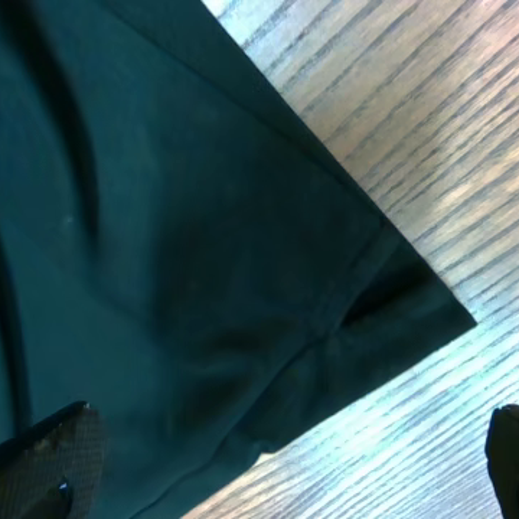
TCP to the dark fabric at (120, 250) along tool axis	8.9 centimeters.
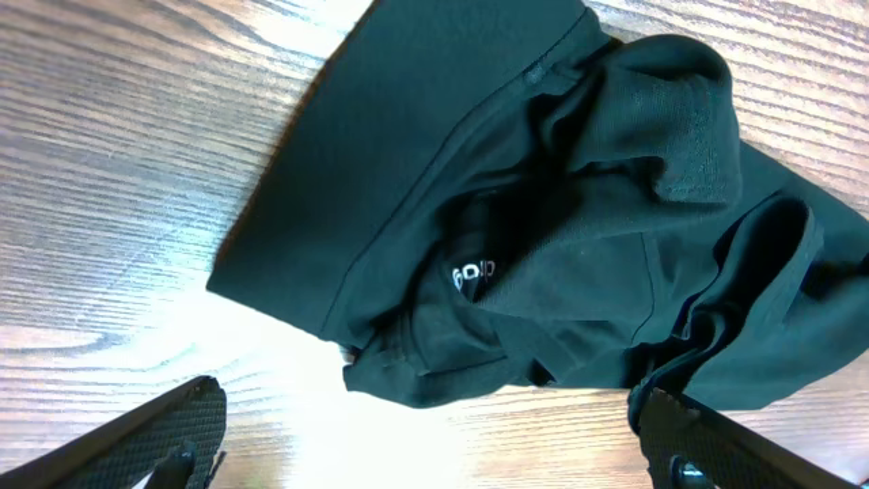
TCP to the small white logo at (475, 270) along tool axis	8.8 centimeters.
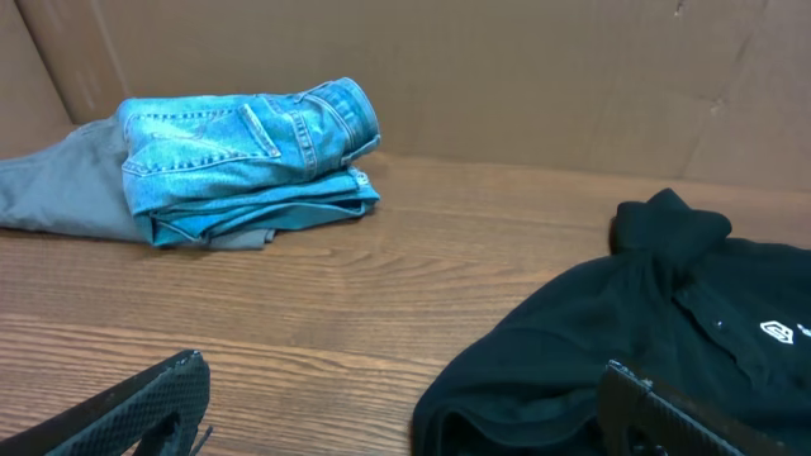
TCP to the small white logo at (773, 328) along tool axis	19.7 centimeters.
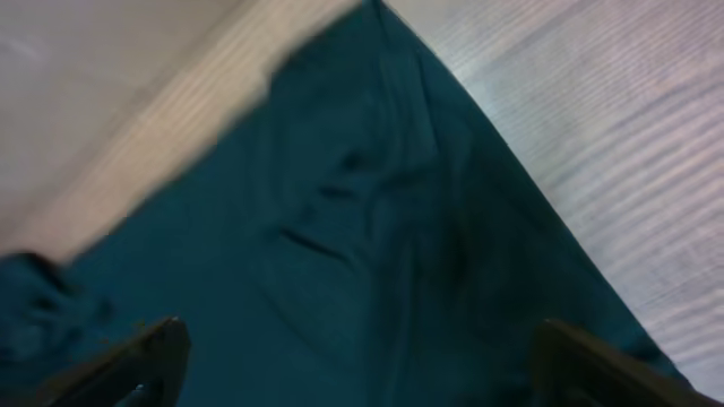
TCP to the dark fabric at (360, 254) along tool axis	18.0 centimeters.
